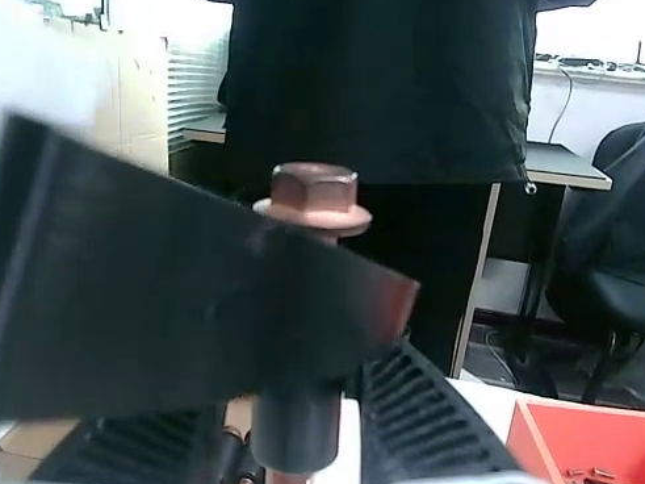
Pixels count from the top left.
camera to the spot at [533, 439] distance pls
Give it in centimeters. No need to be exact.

It's about 33 cm away.

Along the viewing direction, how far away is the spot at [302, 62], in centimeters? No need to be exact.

Maybe 75 cm.

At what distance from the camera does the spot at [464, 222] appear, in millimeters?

It's about 838 mm away.

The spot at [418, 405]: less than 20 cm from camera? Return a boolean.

true

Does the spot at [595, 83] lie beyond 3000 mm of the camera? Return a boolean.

false

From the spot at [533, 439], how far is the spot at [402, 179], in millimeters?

I get 473 mm.

